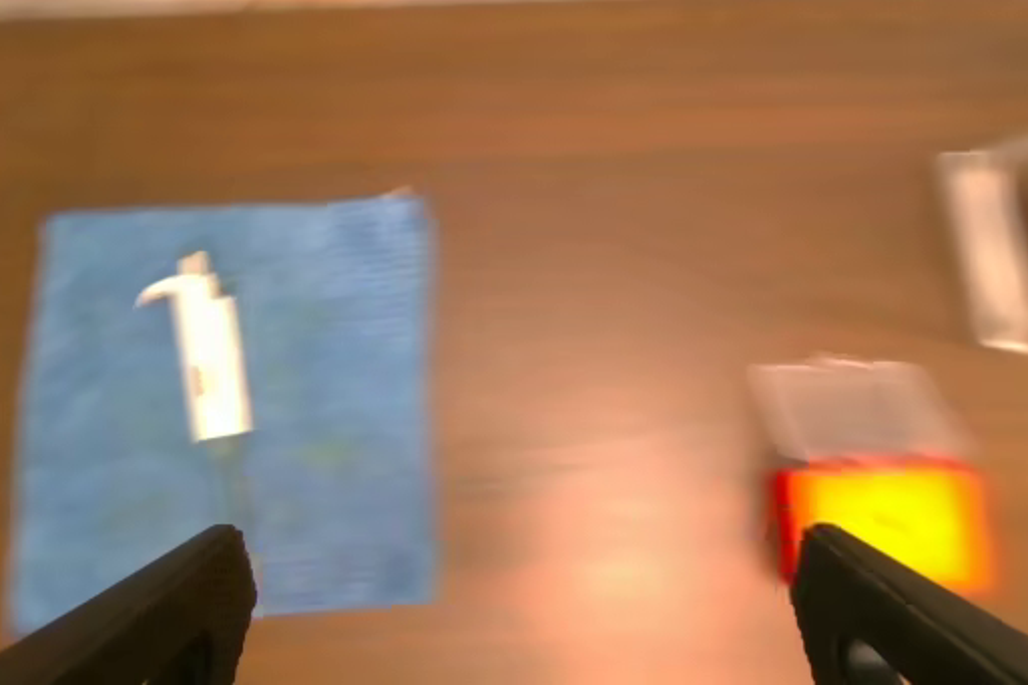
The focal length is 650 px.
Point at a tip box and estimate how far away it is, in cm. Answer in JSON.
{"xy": [876, 521], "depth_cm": 44.2}
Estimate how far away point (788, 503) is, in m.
0.444
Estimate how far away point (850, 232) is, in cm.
55.6
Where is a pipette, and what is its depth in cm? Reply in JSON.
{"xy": [211, 356], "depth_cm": 50.0}
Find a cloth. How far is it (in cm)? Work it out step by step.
Pixel: (340, 444)
Endpoints: (18, 424), (427, 401)
Size in the image = sqrt((427 - 18)^2 + (424 - 401)^2) = 410 px
True size: about 30.5 cm
Distance = focal length * true size / size in the image = 650 * 30.5 / 410 = 48.4 cm
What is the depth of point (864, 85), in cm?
59.0
